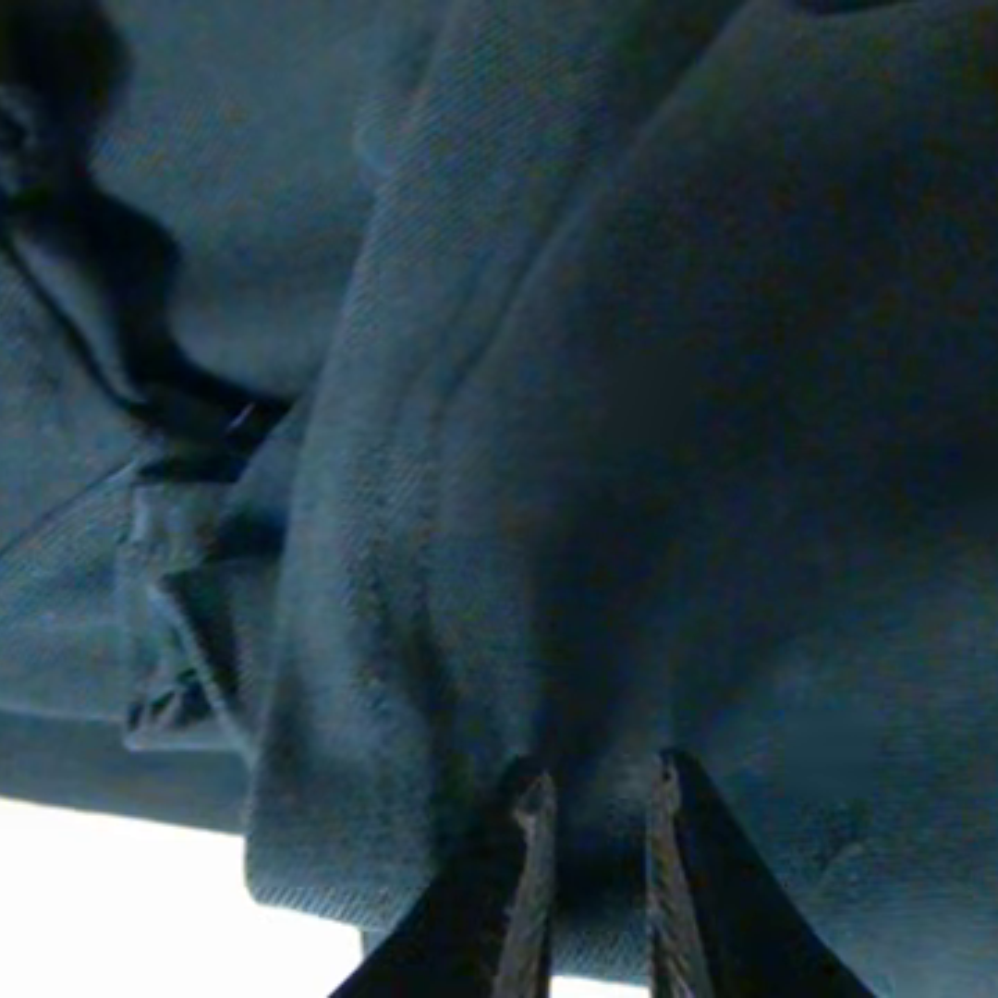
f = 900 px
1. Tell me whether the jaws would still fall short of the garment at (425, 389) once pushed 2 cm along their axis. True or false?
True.
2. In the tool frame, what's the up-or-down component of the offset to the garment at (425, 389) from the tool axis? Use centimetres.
Up: 3.8 cm.
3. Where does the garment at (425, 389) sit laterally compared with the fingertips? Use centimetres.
Left: 2.1 cm.
